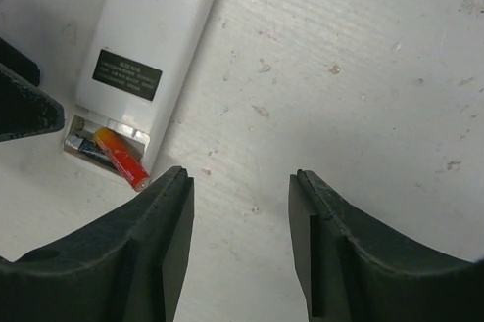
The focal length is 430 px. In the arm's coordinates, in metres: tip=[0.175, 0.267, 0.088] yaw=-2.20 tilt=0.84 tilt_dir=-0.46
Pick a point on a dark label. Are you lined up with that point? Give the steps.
Dark label: at (128, 75)
Going straight down, the gripper lands at: (272, 149)
Offset right in the image ≈ -0.074 m
Offset up in the image ≈ 0.040 m
Image right, in the arm's axes = (cos(yaw), sin(yaw)) = (cos(-2.20), sin(-2.20)) = (-0.589, -0.808)
Image up, in the arm's axes = (-sin(yaw), cos(yaw)) = (0.808, -0.589)
Move = offset right × image right + offset up × image up = -0.074 × (-0.589, -0.808) + 0.040 × (0.808, -0.589) = (0.076, 0.036) m
Goal = tip + move = (0.175, 0.267) + (0.076, 0.036) = (0.251, 0.303) m
Length of the move = √(0.076² + 0.036²) = 0.084 m
Lined up (within 0.02 m)? 0.084 ≥ 0.02, so no
